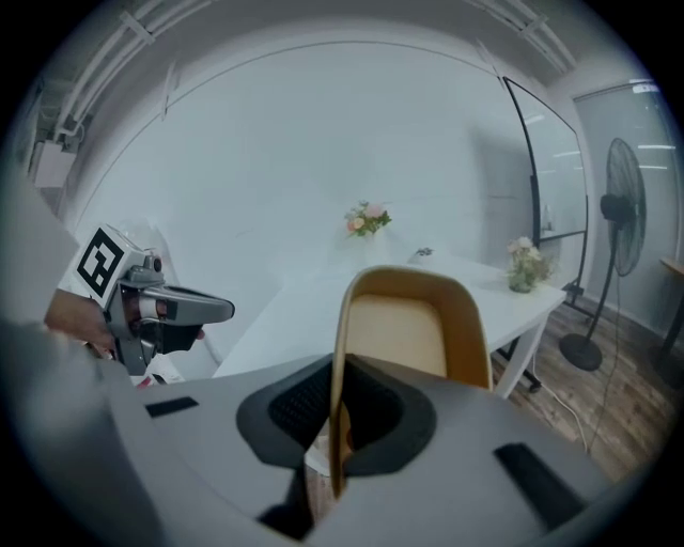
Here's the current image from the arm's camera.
From the camera, how far is point (440, 206)?
0.717 m.
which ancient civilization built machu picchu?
the inca built machu picchu in the 15th century.
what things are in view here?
there's a white table, a tan open bin, some flowers, a standing fan, a framed board, and gripper parts.
From this vantage point, how far off is point (246, 203)?
0.656 m.
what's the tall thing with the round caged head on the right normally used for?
blowing air to cool people down
Where along the depth axis is the container at (413, 319), counting from the camera?
0.150 m.
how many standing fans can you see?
just one
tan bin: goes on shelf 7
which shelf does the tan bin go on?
shelf 7
